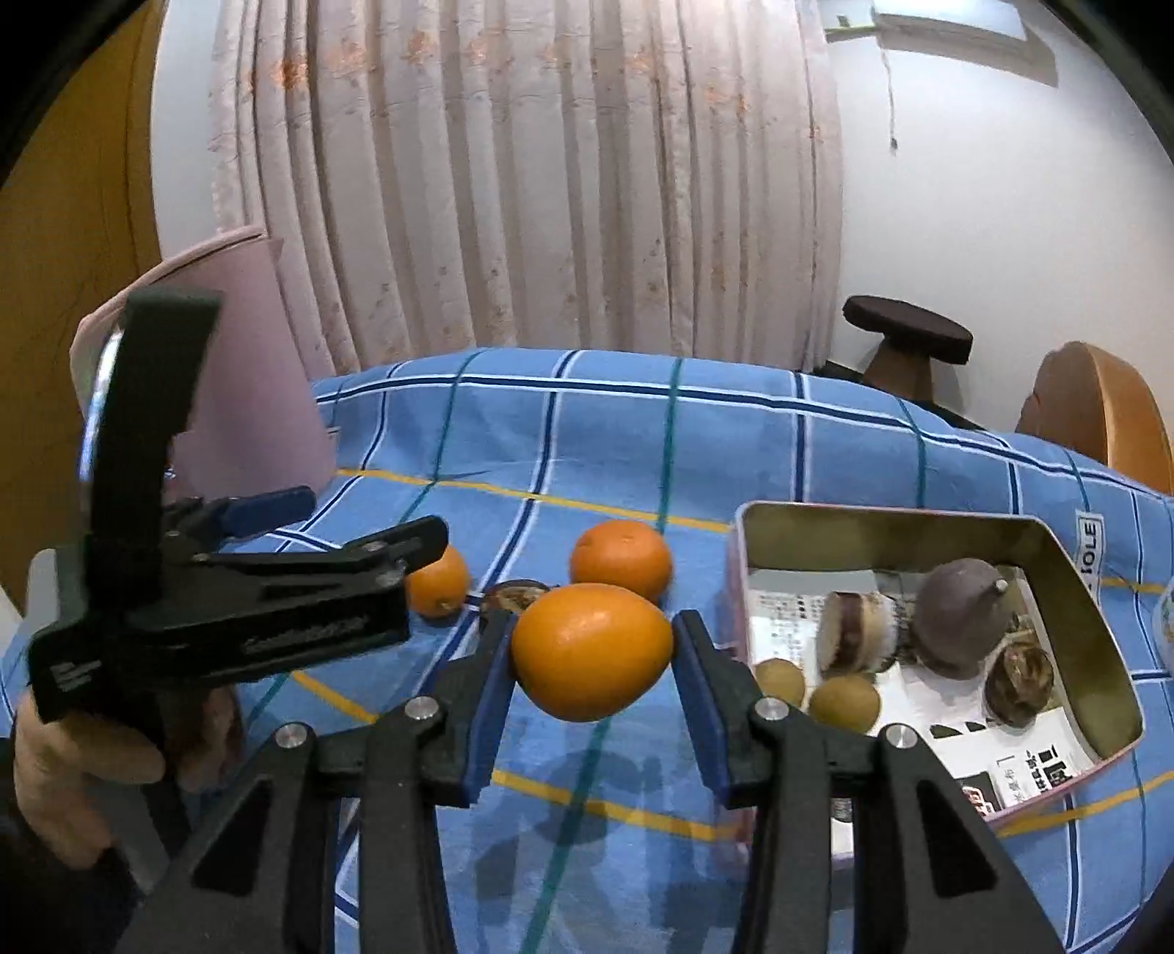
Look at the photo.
Could you tell me whether the orange fruit @ (588, 647) would fit into a gap 5cm wide?
Answer: Yes.
How far is the blue checked cloth @ (523, 448) away from the orange fruit @ (588, 647) (cm)?
Answer: 20.8
Where along the depth axis is the blue checked cloth, counting from the camera (cm)?
Answer: 28.8
